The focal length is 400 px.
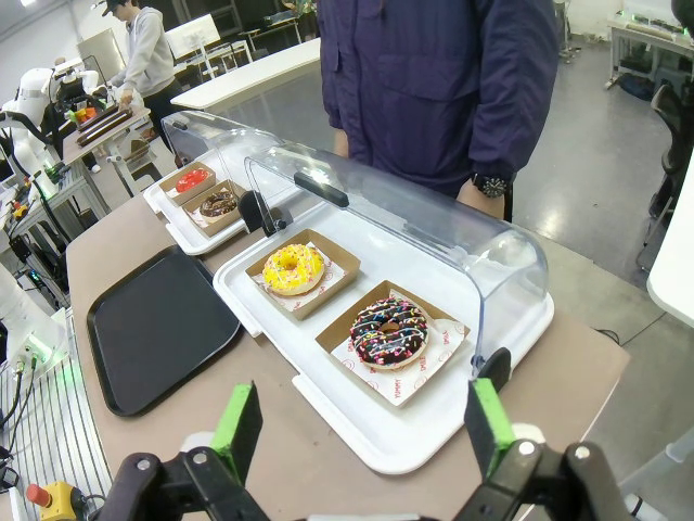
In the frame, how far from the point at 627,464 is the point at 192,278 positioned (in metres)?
1.231

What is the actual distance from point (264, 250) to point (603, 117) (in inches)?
105.97

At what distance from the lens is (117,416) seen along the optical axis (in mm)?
519

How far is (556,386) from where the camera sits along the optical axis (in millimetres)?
370

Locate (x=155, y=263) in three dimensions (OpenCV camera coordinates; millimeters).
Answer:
(-383, -20, 758)

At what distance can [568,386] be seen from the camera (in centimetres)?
36.4

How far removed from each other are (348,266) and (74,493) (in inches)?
20.91

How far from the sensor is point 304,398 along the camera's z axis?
0.471 metres

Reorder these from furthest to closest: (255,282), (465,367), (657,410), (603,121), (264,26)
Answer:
(264,26) > (603,121) > (657,410) > (255,282) > (465,367)

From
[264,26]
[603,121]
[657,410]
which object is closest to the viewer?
[657,410]

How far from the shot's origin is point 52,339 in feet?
2.203

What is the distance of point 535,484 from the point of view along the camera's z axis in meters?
0.083

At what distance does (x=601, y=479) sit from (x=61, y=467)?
0.700 meters

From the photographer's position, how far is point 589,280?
4.342ft

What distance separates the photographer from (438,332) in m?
0.458

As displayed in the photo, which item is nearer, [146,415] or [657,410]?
[146,415]

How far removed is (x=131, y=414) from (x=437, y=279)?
18.85 inches

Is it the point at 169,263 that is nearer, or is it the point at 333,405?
the point at 333,405

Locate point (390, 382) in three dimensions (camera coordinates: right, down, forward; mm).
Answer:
(55, 121, 425)

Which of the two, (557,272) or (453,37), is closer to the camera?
(453,37)

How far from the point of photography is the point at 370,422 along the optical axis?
415 mm

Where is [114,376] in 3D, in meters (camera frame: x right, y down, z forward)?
(-0.373, 0.170, 0.564)
